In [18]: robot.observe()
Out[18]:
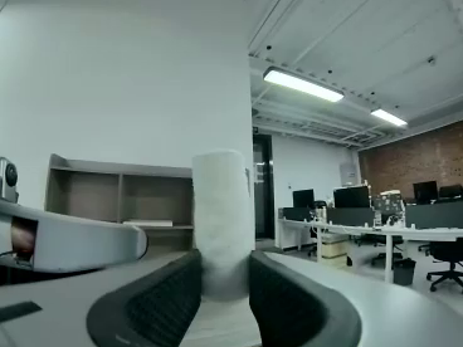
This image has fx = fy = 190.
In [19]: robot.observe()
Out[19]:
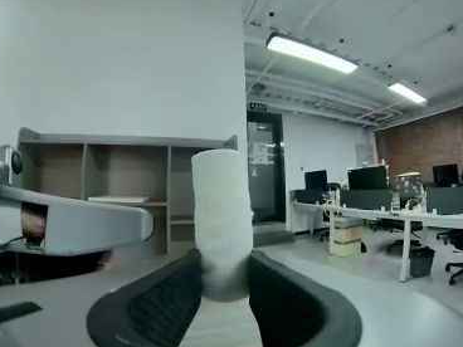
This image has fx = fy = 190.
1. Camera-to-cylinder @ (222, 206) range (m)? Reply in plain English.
The photo places the cylinder @ (222, 206) at a depth of 0.103 meters.
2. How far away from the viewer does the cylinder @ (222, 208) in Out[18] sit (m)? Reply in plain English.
Seen from the camera, the cylinder @ (222, 208) in Out[18] lies at a depth of 0.102 meters.
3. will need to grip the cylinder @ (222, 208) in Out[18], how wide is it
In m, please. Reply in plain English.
The width of the cylinder @ (222, 208) in Out[18] is 0.034 meters.
